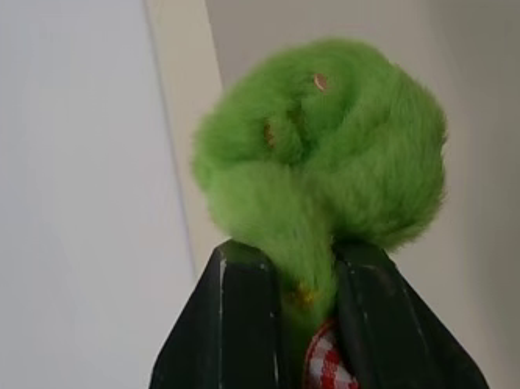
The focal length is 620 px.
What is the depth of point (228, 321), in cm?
7.0
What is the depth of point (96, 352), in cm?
56.7
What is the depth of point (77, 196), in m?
0.571
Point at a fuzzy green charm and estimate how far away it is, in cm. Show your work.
Position in the image: (317, 152)
Endpoints: (224, 98), (386, 249)
Span in the image = sqrt((386 - 224)^2 + (249 - 98)^2) = 221 px
True span ≈ 3.7 cm
Depth = focal length * true span / span in the image = 620 * 3.7 / 221 = 10.4 cm
